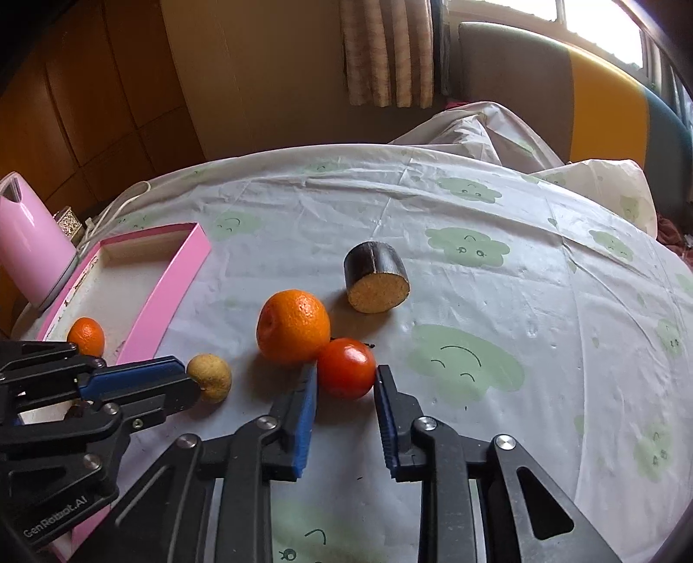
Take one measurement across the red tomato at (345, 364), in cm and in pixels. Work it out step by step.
True size ~ 2.8 cm
Edge pixels: (341, 398), (350, 338)
Size in the image = sqrt((350 - 341)**2 + (398 - 338)**2) = 61 px
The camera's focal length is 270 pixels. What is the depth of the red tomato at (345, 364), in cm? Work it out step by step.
Distance from the camera = focal length * true size / size in the image = 270 * 2.8 / 61 = 12.4 cm
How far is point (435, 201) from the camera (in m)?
0.223
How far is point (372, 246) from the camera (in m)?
0.148
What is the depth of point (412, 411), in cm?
8.6
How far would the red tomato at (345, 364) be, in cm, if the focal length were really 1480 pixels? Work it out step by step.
Distance from the camera = focal length * true size / size in the image = 1480 * 2.8 / 61 = 67.9 cm
